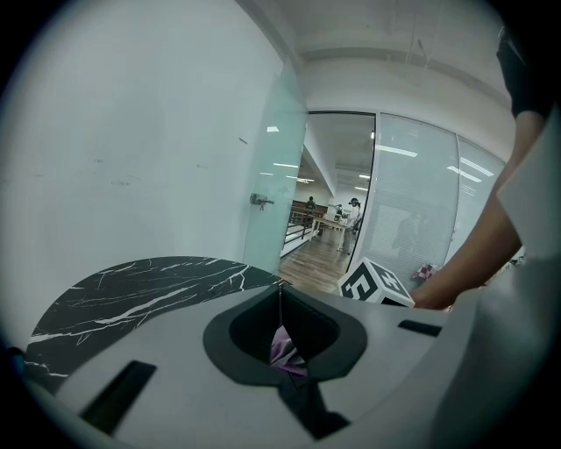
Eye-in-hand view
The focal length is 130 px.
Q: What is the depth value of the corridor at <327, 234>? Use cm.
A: 385.3 cm
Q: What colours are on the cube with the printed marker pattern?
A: Black and white
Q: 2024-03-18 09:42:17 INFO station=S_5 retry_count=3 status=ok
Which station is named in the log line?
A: S_5
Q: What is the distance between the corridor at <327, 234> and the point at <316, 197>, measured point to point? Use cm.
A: 123.9 cm
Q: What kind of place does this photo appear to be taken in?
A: An indoor office
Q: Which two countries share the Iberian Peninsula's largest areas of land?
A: Spain and Portugal cover most of the Iberian Peninsula.
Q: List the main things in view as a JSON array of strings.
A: ["glass door", "patterned cube", "person's arm", "marble-patterned surface", "gripper", "glass partition", "people in the background", "ceiling lights"]
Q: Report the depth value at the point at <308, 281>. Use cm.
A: 218.3 cm
